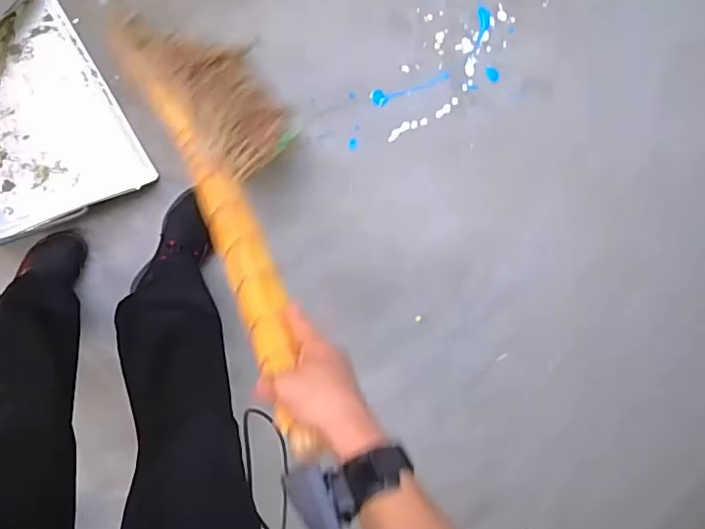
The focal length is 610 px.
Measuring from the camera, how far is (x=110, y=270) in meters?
0.951

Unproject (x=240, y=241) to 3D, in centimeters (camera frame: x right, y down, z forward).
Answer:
(-10.9, -2.3, 58.5)

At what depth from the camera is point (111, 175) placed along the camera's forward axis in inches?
34.58

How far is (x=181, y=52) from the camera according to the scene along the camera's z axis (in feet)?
2.642

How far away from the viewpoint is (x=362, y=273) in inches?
43.07

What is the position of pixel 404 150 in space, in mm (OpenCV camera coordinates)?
(96, -196, 1040)

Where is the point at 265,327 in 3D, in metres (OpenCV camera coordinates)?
(-0.078, 0.056, 0.535)

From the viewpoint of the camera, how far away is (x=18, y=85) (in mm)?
793

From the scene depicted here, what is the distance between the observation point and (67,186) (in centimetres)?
87.8

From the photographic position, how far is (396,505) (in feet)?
1.261

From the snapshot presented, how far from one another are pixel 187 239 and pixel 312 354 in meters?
0.492

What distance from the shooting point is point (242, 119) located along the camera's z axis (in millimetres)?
797

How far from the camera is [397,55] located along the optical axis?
3.175 ft
